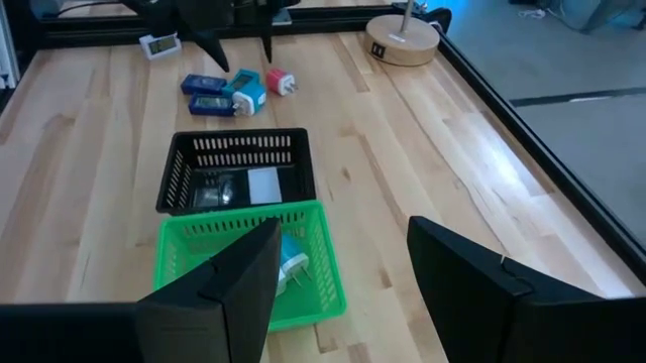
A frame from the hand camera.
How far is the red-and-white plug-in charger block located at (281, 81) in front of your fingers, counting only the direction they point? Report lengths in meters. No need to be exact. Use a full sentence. The forward offset of the red-and-white plug-in charger block located at (281, 81) from the gripper's fingertips along the approach axis is 0.43 m.
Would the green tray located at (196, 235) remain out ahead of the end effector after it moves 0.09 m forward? yep
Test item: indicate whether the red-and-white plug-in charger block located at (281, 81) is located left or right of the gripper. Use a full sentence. In the photo, the red-and-white plug-in charger block located at (281, 81) is found to the left of the gripper.
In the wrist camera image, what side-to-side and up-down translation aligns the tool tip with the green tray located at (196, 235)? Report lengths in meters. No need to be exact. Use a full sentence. Getting the TCP in line with the green tray located at (196, 235) takes 0.13 m to the left and 0.11 m down.
